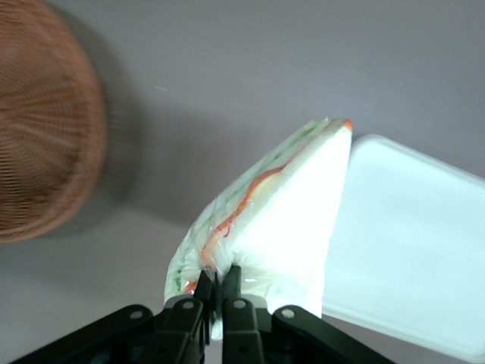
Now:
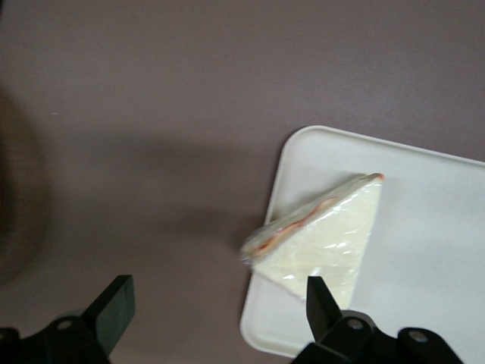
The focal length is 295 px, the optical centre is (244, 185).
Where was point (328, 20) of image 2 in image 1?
[406, 57]
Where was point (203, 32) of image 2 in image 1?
[308, 45]
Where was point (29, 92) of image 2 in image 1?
[144, 65]
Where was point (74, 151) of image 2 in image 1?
[173, 123]
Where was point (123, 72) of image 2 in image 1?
[232, 63]
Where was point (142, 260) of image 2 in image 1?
hidden
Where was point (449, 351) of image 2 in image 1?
on the gripper
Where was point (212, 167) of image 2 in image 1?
hidden
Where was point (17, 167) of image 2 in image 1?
[116, 128]
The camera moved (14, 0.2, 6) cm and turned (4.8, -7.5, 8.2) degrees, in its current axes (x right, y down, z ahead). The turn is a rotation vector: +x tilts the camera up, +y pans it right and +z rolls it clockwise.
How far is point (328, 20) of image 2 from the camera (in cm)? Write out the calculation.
Match in image 1: (406, 57)
Lens distortion: small
Without the rotation = (406, 57) rotated by (-4.8, 7.5, -8.2) degrees = (433, 51)
Shift in x = 433 − 328 = 105 px
Pixels from centre = 433 − 244 = 189 px
Depth = (focal length × move right − pixels from centre × move ahead) ÷ shift = (295 × 14 − 189 × 6) ÷ 105 = (4130 − 1134) ÷ 105 = 2996 ÷ 105 = 28.5 cm
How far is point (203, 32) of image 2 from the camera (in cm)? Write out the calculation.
Match in image 1: (308, 45)
Lens distortion: small
Without the rotation = (308, 45) rotated by (-4.8, 7.5, -8.2) degrees = (327, 60)
Shift in x = 327 − 203 = 124 px
Pixels from centre = 327 − 244 = 83 px
Depth = (focal length × move right − pixels from centre × move ahead) ÷ shift = (295 × 14 − 83 × 6) ÷ 124 = (4130 − 498) ÷ 124 = 3632 ÷ 124 = 29.3 cm
